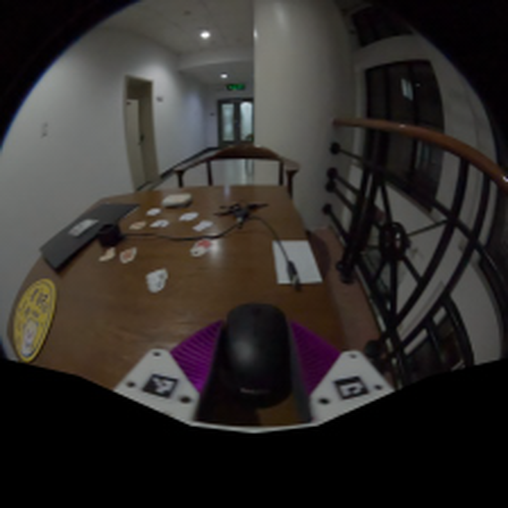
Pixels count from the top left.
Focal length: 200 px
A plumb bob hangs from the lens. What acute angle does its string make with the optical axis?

Roughly 53 deg.

